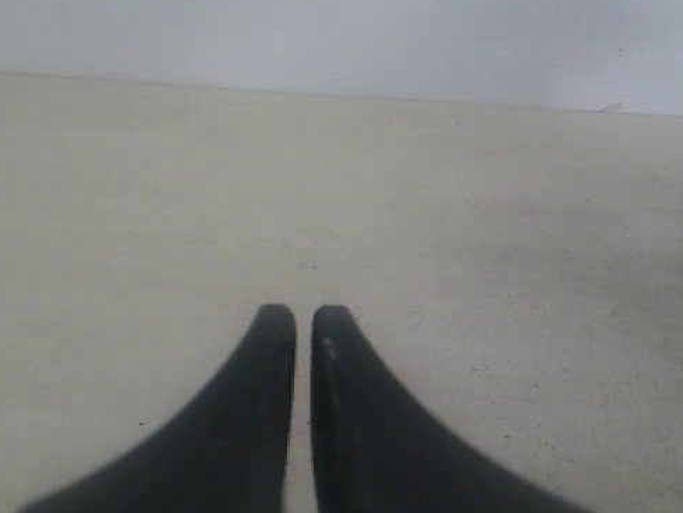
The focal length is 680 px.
Query: Which is at a greater distance from the camera, pixel (2,476) or pixel (357,42)? Tell me briefly.
Result: Farther: pixel (357,42)
Query: Which is at a greater distance from the camera, pixel (519,16) or pixel (569,201)? Tell me briefly.
Result: Farther: pixel (519,16)
Query: Which is at a greater distance from the camera, pixel (623,23) or pixel (587,290)? Tell me briefly.
Result: Farther: pixel (623,23)
Query: Looking at this photo, what's the depth of pixel (657,273)? Round it. Tell me briefly.
Result: 49 cm, roughly.
